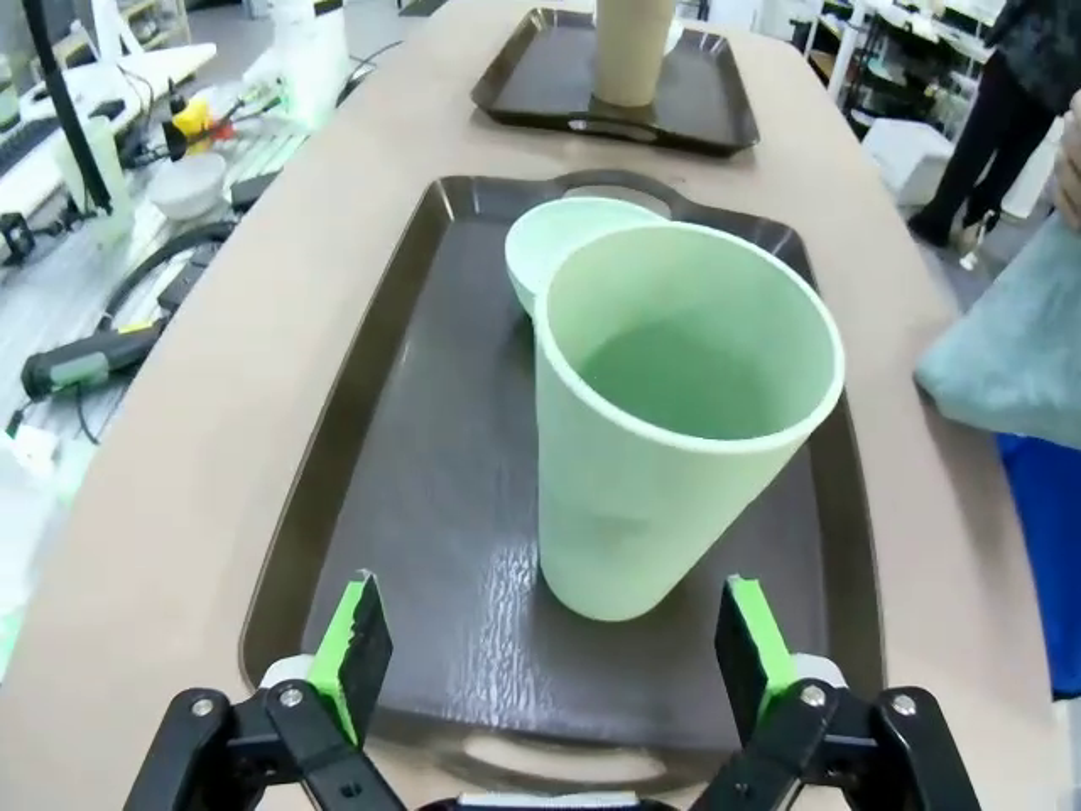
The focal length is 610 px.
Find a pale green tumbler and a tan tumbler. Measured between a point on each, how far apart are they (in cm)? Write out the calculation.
Pale green tumbler: pixel (693, 355), depth ≈ 21.9 cm
Tan tumbler: pixel (632, 26), depth ≈ 50.4 cm
Gap across the image ≈ 35.7 cm
Depth gap = 50.4 - 21.9 = 28.5 cm
Total distance = sqrt(gap across the image^2 + depth gap^2) = sqrt(35.7^2 + 28.5^2) = 45.7 cm
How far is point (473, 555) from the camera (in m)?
0.286
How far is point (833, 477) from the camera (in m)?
0.313
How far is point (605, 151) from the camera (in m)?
0.536
